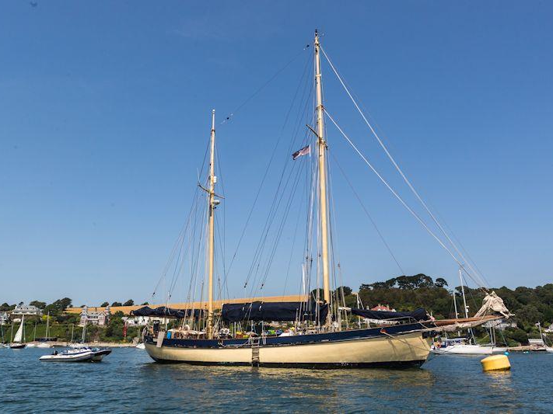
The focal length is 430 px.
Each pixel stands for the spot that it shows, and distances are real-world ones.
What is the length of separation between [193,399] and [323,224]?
20.8 metres

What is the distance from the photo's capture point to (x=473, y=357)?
68029 mm

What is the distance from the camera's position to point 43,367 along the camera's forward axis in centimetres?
4913

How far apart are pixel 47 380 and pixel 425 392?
29.7m

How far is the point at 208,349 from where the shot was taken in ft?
132

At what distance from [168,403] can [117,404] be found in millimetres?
3059

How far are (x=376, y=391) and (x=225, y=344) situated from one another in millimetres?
18067

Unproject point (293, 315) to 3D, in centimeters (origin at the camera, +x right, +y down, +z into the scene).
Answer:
(156, 993, 3915)

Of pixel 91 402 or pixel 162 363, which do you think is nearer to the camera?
pixel 91 402

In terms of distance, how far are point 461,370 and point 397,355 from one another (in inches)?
460

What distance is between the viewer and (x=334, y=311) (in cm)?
4204

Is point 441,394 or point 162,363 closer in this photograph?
point 441,394

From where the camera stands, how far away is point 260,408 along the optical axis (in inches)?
815

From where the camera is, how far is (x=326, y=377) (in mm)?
29986

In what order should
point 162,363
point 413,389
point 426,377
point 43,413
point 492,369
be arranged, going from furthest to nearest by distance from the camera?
point 162,363 → point 492,369 → point 426,377 → point 413,389 → point 43,413

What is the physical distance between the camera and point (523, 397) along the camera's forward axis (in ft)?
80.3

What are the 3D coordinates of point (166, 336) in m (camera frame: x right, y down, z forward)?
(-11.47, 13.61, 45.03)

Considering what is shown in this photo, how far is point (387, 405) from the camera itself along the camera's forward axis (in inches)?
817

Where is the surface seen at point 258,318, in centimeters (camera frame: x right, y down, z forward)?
(-168, 1058, 4056)

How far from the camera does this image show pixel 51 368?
4772 cm

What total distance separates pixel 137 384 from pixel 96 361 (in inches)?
1216

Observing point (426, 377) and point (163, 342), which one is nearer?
point (426, 377)

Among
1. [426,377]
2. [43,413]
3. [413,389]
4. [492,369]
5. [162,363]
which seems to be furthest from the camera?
[162,363]
